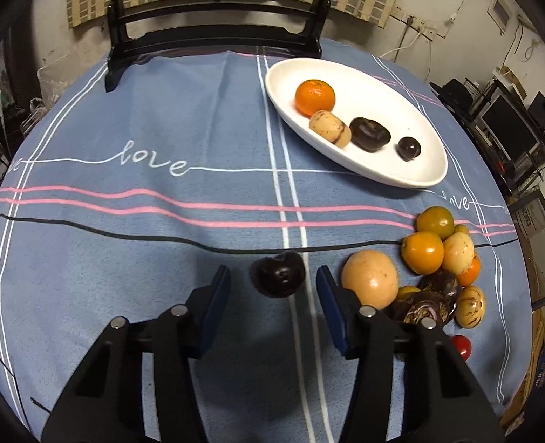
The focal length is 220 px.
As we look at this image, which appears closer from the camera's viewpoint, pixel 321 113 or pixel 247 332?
pixel 247 332

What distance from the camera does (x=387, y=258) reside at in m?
0.134

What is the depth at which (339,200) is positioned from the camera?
7.08 inches

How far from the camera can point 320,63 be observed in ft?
0.860

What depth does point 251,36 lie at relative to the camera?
0.866 feet

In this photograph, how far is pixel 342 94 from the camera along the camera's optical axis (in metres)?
0.264

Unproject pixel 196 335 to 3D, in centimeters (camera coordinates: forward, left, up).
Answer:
(6.8, 2.8, -4.2)

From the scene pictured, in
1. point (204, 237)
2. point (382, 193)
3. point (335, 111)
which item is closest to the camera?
point (204, 237)

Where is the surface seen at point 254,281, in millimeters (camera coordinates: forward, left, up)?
(138, 11, -39)

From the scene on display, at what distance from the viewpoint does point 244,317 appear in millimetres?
126

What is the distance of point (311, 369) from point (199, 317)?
91 millimetres

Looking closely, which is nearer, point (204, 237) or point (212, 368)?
point (212, 368)

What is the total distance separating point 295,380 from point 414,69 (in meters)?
1.439

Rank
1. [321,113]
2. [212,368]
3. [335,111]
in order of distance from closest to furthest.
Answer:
[212,368]
[321,113]
[335,111]

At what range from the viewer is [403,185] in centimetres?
16.7

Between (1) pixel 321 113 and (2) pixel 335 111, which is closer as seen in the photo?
(1) pixel 321 113

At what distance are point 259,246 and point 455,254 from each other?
166 mm

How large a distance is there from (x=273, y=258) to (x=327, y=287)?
45mm

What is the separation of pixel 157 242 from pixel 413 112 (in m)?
0.379

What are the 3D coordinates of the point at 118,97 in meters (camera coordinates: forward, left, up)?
(0.197, 0.206, 0.163)

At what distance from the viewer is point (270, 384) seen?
0.350 ft

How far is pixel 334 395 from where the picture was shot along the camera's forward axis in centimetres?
10.7

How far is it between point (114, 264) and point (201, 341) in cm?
9.8
